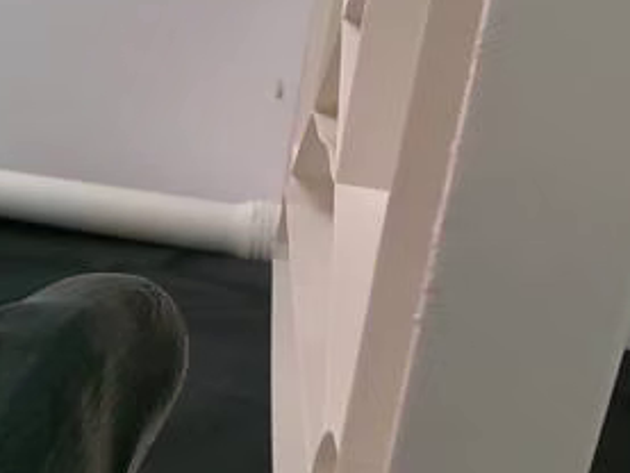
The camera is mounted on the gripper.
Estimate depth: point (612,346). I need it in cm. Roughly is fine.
It's 11 cm away.
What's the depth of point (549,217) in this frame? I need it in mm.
I'd say 109 mm.
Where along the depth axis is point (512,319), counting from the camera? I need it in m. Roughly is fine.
It's 0.11 m away.
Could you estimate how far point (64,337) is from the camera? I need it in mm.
Approximately 78 mm.
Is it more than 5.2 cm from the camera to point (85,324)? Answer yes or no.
yes
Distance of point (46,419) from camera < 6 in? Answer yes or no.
yes
